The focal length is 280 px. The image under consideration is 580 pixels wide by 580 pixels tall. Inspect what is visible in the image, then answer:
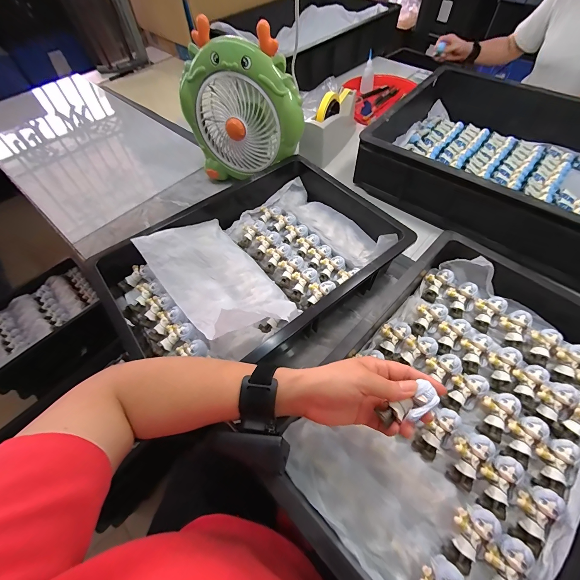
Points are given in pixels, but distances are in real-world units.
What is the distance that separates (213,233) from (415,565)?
52.4 centimetres

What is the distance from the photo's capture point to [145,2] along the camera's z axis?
0.967m

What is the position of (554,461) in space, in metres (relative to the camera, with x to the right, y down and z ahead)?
(0.302, 0.195, 0.316)

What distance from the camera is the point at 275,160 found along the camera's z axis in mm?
571

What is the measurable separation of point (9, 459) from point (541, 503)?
0.487m

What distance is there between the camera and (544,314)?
0.427 metres

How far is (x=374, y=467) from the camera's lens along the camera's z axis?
1.086ft

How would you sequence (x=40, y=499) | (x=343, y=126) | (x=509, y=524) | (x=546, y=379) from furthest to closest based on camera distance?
(x=343, y=126) > (x=546, y=379) > (x=509, y=524) > (x=40, y=499)

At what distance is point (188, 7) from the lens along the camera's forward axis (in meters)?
0.822

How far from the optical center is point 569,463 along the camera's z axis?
1.015ft

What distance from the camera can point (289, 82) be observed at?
467 mm

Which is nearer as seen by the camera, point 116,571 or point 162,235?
point 116,571

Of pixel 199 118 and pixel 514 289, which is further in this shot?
pixel 199 118

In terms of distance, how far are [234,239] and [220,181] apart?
0.780 ft

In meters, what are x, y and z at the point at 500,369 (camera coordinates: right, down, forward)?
(0.285, 0.108, 0.376)

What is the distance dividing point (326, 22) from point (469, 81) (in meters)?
0.795

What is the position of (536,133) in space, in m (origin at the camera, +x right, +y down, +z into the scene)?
(0.577, -0.366, 0.649)

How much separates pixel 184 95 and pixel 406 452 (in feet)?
2.279

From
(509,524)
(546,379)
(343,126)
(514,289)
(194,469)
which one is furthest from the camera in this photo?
(343,126)

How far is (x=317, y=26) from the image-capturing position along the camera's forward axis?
1.125 metres

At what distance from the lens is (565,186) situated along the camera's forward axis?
0.574 meters

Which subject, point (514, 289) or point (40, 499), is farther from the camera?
point (514, 289)

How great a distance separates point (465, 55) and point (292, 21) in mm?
669
